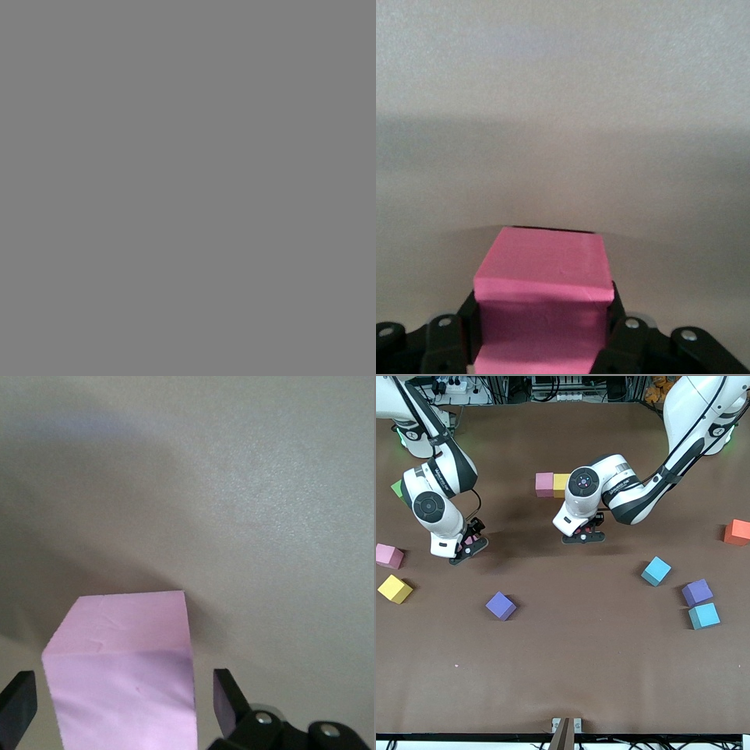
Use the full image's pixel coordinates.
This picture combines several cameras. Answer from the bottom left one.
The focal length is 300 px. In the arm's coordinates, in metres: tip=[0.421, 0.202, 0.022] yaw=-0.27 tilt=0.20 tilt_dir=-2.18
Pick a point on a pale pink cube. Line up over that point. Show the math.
Pale pink cube: at (121, 676)
Spot straight below the gripper: (125, 673)
Error right in the picture ≈ 0.003 m
Error up in the picture ≈ 0.023 m
Picture right, in the arm's axes = (cos(yaw), sin(yaw)) = (cos(-0.27), sin(-0.27)) = (0.964, -0.267)
Picture up, in the arm's axes = (-sin(yaw), cos(yaw)) = (0.267, 0.964)
Move = error right × picture right + error up × picture up = 0.003 × (0.964, -0.267) + 0.023 × (0.267, 0.964) = (0.009, 0.021) m
Target = tip + move = (0.421, 0.202) + (0.009, 0.021) = (0.430, 0.223) m
Distance to move = √(0.009² + 0.021²) = 0.023 m
Lined up to begin with (within 0.02 m)? 0.023 ≥ 0.02, so no
